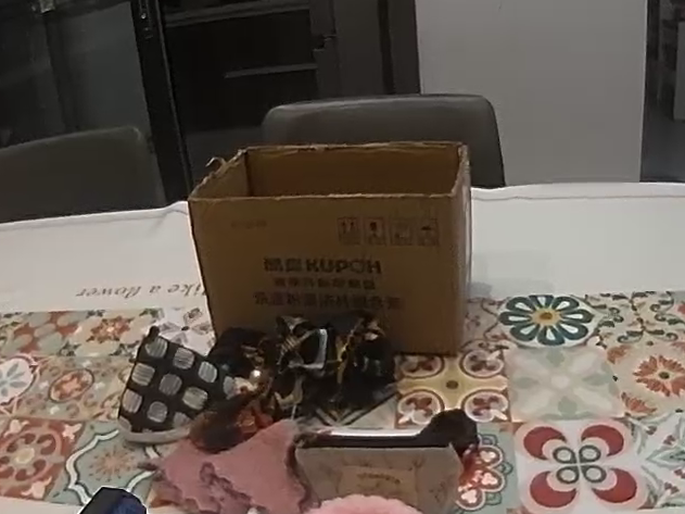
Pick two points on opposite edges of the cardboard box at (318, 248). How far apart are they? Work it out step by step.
Real size ≈ 23.9 cm
Edges: (195, 248), (470, 248)
Apparent size = 470 - 195 = 275 px
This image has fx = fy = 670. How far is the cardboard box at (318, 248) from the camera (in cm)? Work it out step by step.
Depth = focal length * real size / apparent size = 670 * 23.9 / 275 = 58.2 cm
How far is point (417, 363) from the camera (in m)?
0.59
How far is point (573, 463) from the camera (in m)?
0.47
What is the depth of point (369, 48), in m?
1.79
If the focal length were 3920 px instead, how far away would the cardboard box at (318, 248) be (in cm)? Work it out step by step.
Depth = focal length * real size / apparent size = 3920 * 23.9 / 275 = 340.7 cm
